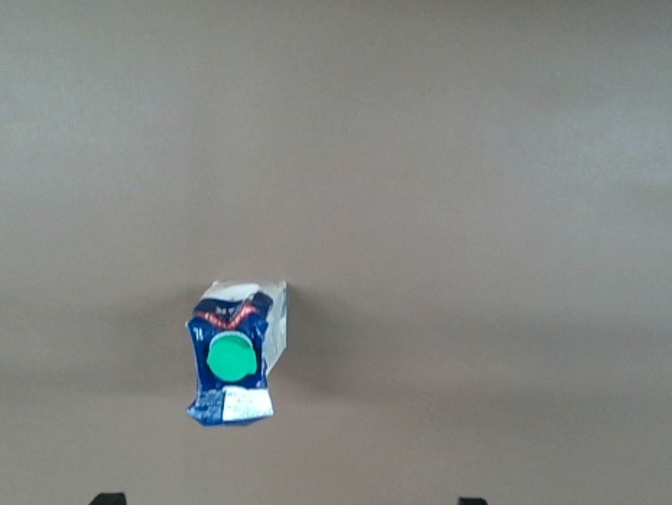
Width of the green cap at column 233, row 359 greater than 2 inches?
No
